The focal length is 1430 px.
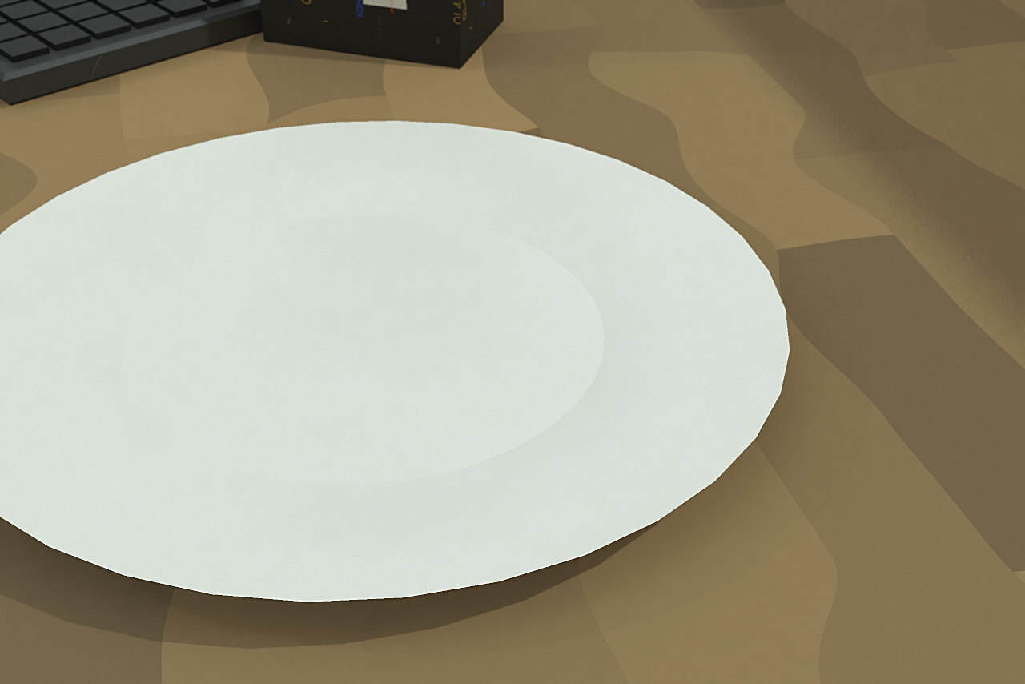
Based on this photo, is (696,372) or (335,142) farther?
(335,142)

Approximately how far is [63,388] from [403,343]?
100 mm

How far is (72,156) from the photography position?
1.790 ft

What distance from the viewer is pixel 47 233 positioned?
0.470 m

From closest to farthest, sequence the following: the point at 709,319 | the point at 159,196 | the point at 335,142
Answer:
the point at 709,319, the point at 159,196, the point at 335,142

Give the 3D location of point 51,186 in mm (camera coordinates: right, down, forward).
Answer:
(-170, -57, 526)

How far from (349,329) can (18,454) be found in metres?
0.109

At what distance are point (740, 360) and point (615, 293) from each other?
5.8 cm

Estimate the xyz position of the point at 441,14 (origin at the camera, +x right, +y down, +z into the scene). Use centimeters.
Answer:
(-3.0, -13.9, 60.6)

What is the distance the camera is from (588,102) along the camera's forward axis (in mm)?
592

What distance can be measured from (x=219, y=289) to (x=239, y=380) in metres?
0.052

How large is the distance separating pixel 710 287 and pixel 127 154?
238 millimetres

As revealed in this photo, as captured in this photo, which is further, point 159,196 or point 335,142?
point 335,142

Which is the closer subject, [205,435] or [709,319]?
[205,435]

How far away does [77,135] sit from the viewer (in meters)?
0.561

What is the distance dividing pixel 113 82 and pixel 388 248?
0.193 m

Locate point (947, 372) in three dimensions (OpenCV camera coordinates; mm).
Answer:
(132, 9, 432)

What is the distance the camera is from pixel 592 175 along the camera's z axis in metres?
0.509

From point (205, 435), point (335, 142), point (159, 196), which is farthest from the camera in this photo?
point (335, 142)

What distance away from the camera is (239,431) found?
15.66 inches

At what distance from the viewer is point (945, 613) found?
1.139 feet

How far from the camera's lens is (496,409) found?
40.7 centimetres

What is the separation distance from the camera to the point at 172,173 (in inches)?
19.97
